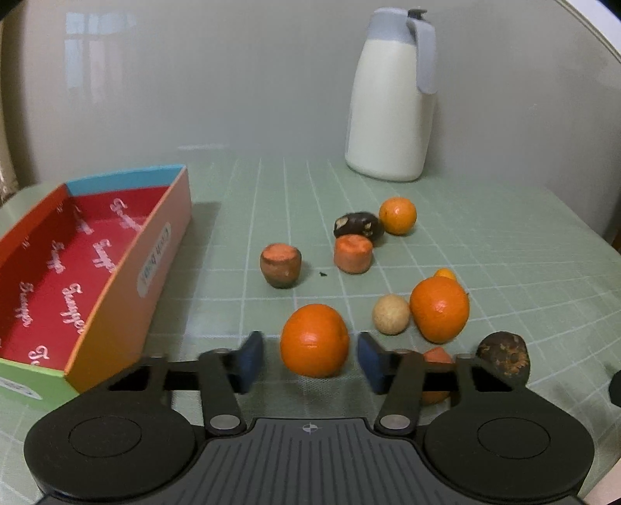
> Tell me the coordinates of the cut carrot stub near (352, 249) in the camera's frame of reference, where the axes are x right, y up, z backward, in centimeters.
[3.2, 1.4, -21.7]
